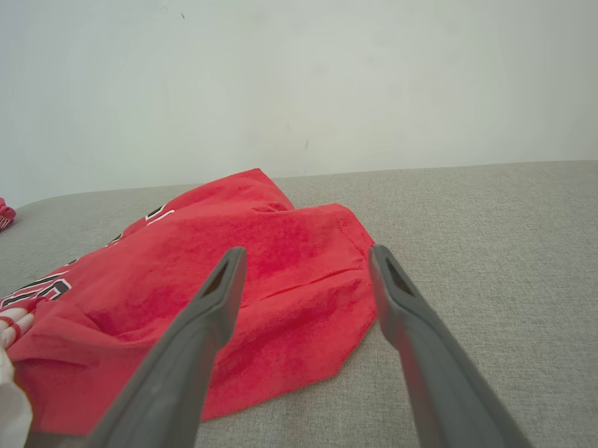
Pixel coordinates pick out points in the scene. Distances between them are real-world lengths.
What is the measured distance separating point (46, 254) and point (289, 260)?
31.4 cm

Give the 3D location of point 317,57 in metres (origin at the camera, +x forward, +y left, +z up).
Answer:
(0.561, -0.034, 0.293)

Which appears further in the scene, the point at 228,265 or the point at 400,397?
the point at 400,397

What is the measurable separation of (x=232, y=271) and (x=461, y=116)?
1.949ft

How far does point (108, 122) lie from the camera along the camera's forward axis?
0.71m

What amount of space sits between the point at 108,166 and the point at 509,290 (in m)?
0.84

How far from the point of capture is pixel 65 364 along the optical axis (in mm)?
174

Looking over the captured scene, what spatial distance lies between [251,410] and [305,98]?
21.64 inches

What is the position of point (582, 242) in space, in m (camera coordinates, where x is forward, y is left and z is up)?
(0.236, -0.237, -0.015)

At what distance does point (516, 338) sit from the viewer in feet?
0.58

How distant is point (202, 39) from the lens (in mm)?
586

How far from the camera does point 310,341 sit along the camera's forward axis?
0.605 ft

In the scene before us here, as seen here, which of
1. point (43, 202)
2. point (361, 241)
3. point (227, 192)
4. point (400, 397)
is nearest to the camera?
point (400, 397)

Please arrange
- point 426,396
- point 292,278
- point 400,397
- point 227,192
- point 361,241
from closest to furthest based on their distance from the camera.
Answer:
point 426,396, point 400,397, point 292,278, point 361,241, point 227,192

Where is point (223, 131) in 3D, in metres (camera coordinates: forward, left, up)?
(0.662, 0.155, 0.190)

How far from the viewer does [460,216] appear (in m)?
0.29

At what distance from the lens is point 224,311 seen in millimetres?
87

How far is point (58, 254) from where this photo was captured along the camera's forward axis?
0.35 meters

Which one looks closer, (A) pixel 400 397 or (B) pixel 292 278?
(A) pixel 400 397

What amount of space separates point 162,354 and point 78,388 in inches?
6.13

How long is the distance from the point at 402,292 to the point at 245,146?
0.62 m

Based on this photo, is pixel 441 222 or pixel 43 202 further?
pixel 43 202

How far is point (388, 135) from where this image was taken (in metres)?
0.60
